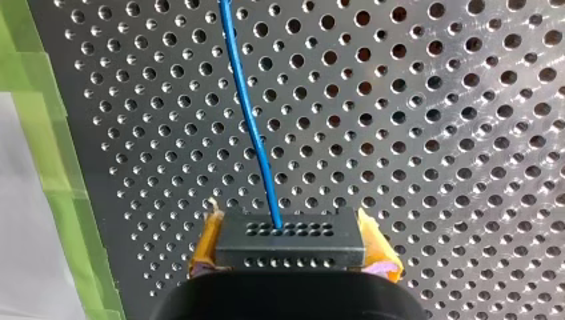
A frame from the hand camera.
The straight-line distance between pixel (192,54) and the perforated table at (432,134) is 6.4 inches.
The perforated table at (432,134) sits 9.9 inches from the camera.
The depth of pixel (476,192) is 10.4 inches.
From the lens, pixel (69,47) is about 10.7 inches away.
